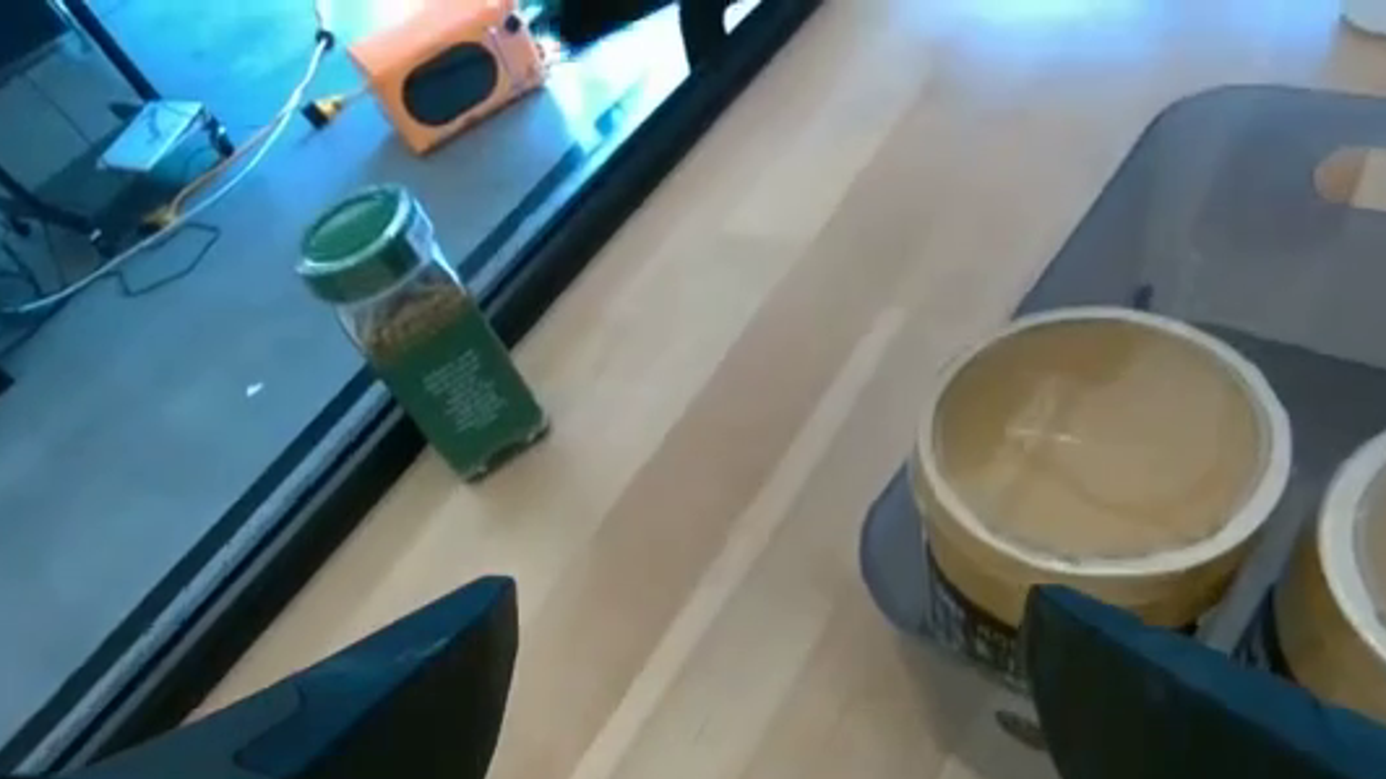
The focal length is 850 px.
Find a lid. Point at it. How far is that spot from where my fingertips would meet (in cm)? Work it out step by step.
Where the fingertips would meet: at (771, 625), depth: about 11.0 cm
Lid: at (358, 259), depth: about 25.4 cm
Ahead = object depth - fingertip depth = 25.4 - 11.0 = 14.4 cm
Right of the fingertips: about -11.1 cm
Down from the fingertips: about -8.5 cm
Total distance = sqrt(ahead^2 + right^2 + down^2) = sqrt(14.4^2 + (-11.1)^2 + (-8.5)^2) = 20.1 cm
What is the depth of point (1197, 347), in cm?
14.4
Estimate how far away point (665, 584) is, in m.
0.28
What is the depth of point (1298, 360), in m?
0.27
